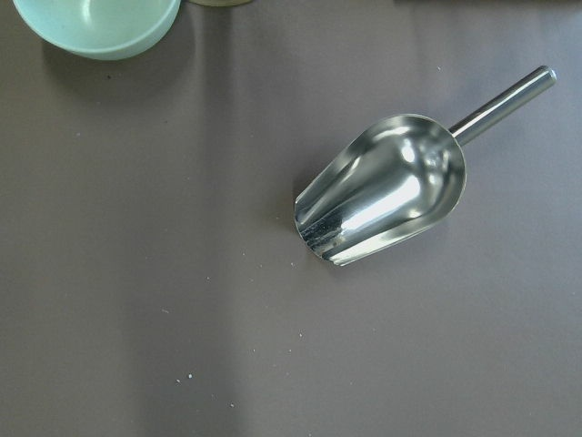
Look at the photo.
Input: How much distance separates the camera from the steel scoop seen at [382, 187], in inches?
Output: 14.1 inches
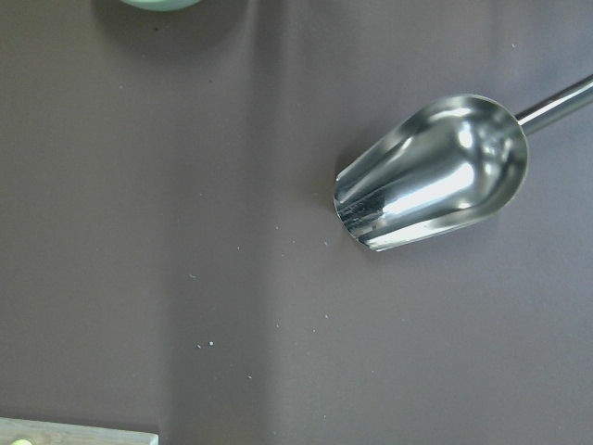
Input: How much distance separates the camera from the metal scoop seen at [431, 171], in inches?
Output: 13.3 inches
